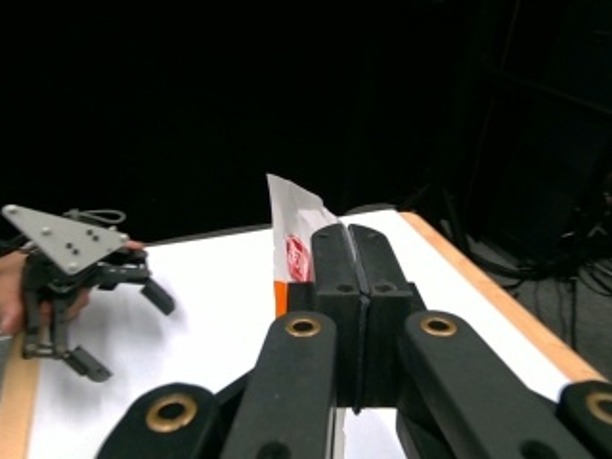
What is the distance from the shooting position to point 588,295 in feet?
5.299

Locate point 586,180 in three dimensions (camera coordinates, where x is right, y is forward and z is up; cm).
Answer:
(96.5, 140.9, 16.8)

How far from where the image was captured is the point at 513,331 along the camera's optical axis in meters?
0.491

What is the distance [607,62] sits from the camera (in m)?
1.245

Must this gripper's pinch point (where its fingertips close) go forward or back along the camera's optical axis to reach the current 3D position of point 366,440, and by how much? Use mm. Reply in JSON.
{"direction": "forward", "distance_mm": 253}

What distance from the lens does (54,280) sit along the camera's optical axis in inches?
14.68

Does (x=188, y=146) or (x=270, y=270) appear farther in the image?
(x=188, y=146)

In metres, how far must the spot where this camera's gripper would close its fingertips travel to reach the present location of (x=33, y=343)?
0.348

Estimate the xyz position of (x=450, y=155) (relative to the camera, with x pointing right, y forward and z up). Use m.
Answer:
(0.532, 1.521, 0.271)

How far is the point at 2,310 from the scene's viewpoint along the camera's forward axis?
36.5cm

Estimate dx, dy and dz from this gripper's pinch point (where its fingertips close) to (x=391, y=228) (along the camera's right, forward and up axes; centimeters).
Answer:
(12.3, 53.8, 0.8)

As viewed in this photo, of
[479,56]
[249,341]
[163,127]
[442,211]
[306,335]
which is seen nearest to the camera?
[306,335]

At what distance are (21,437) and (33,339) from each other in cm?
8.1

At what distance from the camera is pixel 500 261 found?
1.707 metres

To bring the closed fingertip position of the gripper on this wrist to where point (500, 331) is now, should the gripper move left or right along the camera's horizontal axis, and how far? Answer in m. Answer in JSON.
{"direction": "right", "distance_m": 0.220}

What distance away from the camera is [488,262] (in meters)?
1.656

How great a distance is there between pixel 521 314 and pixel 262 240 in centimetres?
35.4

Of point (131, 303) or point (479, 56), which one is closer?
point (131, 303)

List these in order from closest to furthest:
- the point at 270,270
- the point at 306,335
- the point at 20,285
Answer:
the point at 306,335, the point at 20,285, the point at 270,270

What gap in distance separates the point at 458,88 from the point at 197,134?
2.896ft

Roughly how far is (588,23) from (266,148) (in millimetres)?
1052

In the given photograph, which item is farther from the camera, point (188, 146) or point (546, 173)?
point (546, 173)

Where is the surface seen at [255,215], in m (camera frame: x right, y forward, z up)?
(-0.164, 1.358, 0.047)

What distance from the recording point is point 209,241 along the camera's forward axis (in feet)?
1.907

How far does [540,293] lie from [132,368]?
5.258 ft

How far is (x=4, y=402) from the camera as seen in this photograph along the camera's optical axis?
1.226 feet

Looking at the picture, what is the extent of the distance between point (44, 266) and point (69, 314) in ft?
0.202
